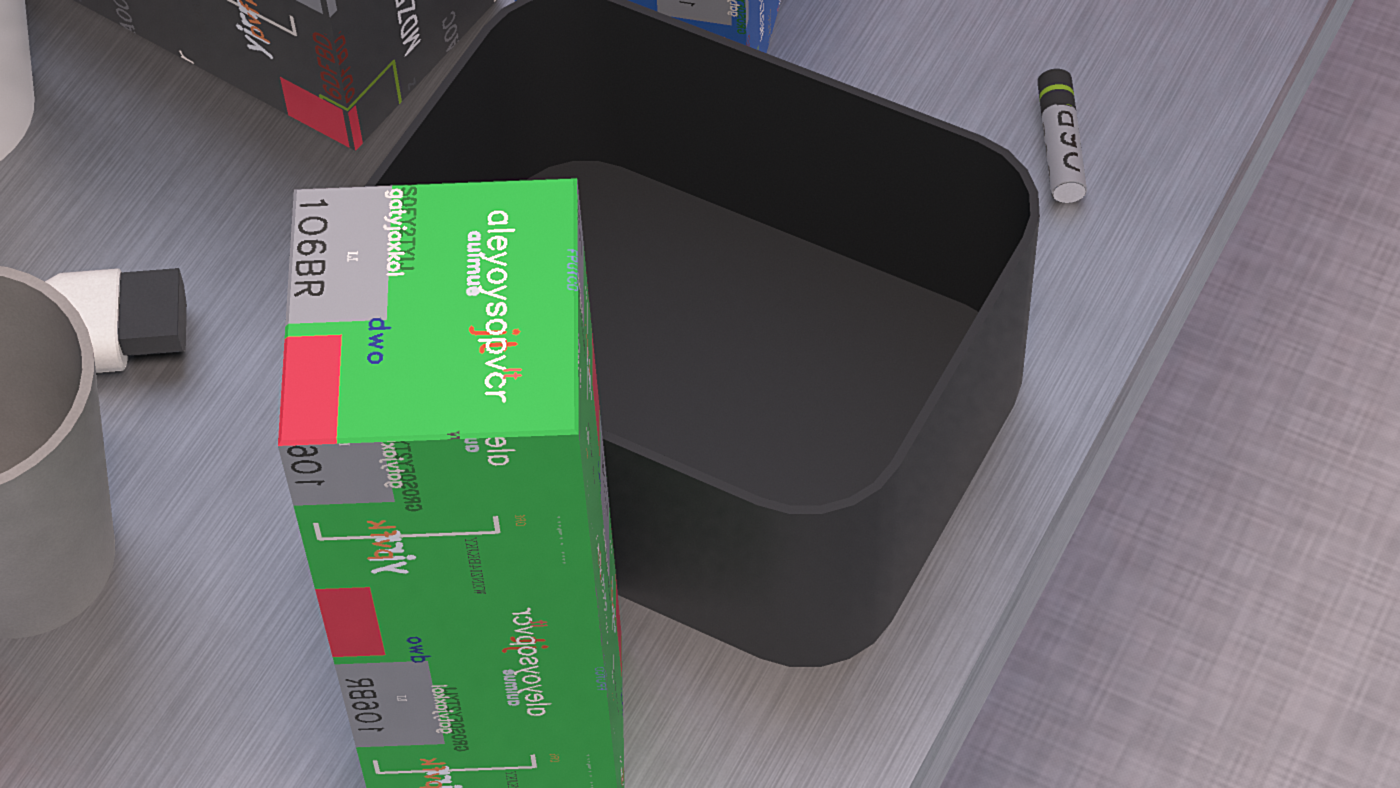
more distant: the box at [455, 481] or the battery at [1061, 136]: The battery
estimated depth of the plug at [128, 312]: 855 millimeters
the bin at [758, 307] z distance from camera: 865 millimeters
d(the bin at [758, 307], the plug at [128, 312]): 180 millimeters
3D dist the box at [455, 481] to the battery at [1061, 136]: 327 millimeters
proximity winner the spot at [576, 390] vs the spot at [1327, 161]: The spot at [576, 390]
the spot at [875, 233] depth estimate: 858 millimeters
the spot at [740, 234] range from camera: 880 millimeters
